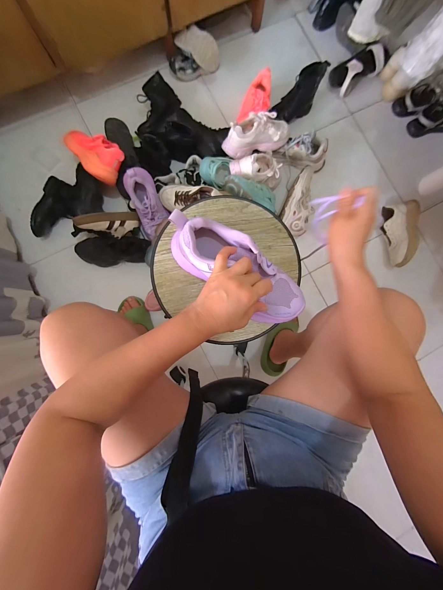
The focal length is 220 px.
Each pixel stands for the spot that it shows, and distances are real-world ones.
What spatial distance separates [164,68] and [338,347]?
44.85 inches

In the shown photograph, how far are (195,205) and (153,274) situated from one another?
15.3 cm

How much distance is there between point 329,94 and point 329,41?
0.205 meters

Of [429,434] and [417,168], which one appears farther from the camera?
[417,168]

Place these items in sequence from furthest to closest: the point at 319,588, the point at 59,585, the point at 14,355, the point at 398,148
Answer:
1. the point at 398,148
2. the point at 14,355
3. the point at 319,588
4. the point at 59,585

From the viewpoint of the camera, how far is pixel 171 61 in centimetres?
82.6

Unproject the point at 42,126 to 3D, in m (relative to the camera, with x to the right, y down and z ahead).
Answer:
(-0.674, -0.636, 0.844)

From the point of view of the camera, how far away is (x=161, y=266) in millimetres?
415

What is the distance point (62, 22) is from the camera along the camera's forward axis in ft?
2.037

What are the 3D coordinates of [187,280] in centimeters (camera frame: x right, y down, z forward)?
(-6.3, -2.7, 41.6)

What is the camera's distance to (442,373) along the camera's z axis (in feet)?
3.059

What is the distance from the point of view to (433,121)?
876 millimetres

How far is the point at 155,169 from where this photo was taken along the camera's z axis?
78.7 cm

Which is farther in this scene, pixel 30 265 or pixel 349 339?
pixel 30 265

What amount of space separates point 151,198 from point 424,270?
3.422ft

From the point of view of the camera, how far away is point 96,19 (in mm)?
649

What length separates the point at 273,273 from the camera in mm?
356

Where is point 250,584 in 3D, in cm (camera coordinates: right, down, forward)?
(3.9, 39.0, 30.2)

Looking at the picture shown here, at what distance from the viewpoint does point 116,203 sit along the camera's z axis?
2.709 ft

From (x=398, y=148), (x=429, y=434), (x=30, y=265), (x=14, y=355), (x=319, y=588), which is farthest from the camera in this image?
(x=398, y=148)

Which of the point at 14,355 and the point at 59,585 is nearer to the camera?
the point at 59,585

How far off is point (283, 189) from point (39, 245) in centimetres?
91.1

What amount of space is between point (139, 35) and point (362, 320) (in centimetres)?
108.3
